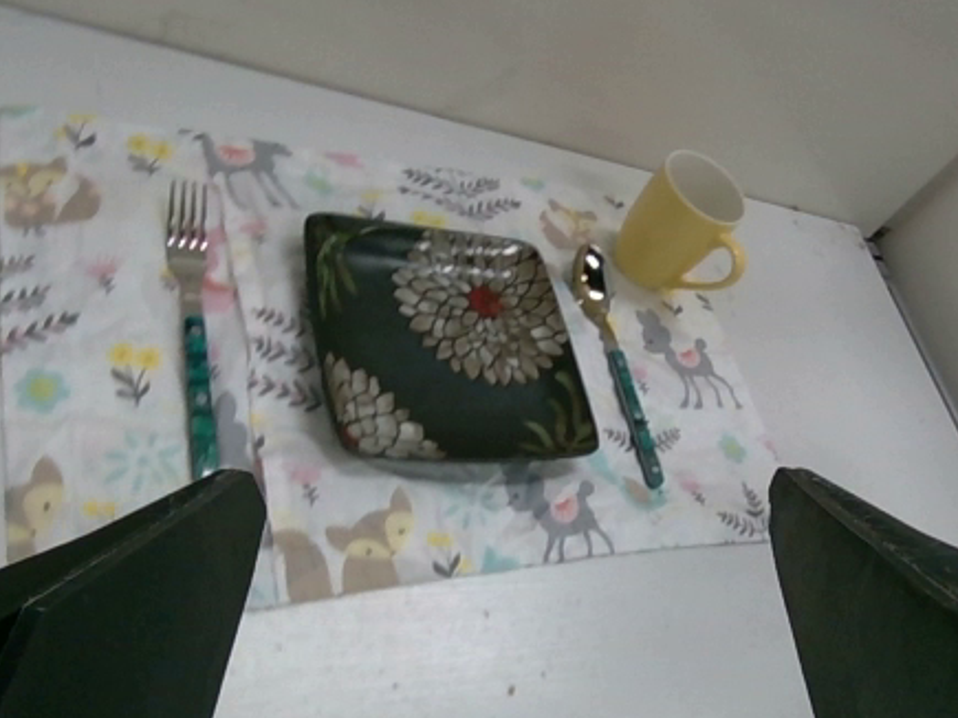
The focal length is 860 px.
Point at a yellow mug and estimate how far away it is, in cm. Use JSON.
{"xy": [686, 212], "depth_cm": 67.9}
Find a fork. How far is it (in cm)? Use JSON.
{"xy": [188, 214], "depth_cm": 56.3}
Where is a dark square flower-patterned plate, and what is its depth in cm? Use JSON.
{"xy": [441, 335], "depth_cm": 60.5}
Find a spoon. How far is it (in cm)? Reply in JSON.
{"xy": [589, 269], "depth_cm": 69.9}
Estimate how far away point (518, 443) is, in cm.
57.8
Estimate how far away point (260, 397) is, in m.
0.518
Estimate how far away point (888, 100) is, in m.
0.849
